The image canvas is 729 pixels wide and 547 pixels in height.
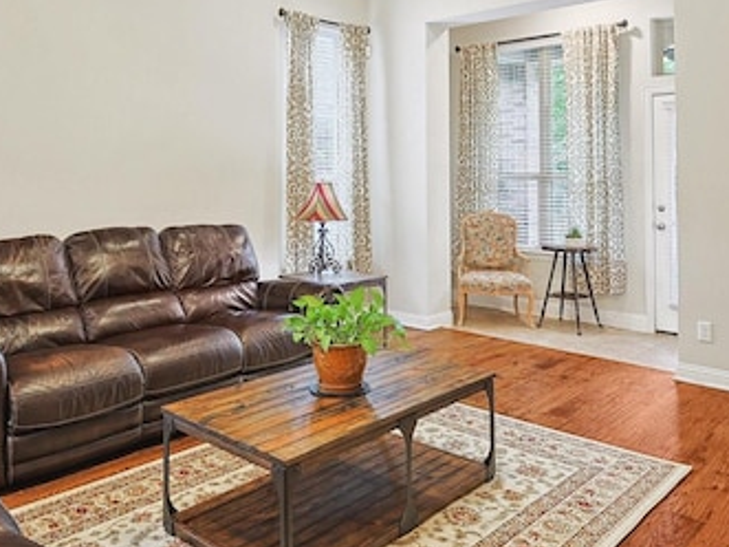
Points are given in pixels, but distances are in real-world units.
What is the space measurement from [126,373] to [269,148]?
8.54 ft

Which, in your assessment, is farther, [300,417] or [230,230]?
[230,230]

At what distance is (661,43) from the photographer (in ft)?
18.4

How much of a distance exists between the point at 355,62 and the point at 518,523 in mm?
4333

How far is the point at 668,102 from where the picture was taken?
5.61 metres

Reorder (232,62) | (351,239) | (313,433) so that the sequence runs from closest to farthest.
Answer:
(313,433), (232,62), (351,239)

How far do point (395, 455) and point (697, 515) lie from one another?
4.08ft

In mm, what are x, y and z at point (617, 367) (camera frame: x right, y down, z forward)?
(1770, 637, 4845)

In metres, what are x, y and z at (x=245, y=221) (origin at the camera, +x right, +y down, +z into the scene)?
(-0.94, -0.42, 5.29)

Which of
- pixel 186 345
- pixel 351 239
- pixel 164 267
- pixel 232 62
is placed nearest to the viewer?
pixel 186 345

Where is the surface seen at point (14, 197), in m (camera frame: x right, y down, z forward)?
(-2.12, -0.47, 4.00)

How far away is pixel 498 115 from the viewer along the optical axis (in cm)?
656

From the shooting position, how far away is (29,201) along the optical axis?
4.07 meters

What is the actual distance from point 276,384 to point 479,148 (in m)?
4.41

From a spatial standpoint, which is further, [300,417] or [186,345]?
[186,345]

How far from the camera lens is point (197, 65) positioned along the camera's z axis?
15.9 ft

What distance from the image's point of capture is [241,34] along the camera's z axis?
5082 mm

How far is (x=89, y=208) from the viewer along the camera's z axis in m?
4.35

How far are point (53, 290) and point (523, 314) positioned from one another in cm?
428

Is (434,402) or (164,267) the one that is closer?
(434,402)

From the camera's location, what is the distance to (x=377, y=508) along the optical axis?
274cm

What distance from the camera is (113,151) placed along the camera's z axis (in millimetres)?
4426

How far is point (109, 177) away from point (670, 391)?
385cm
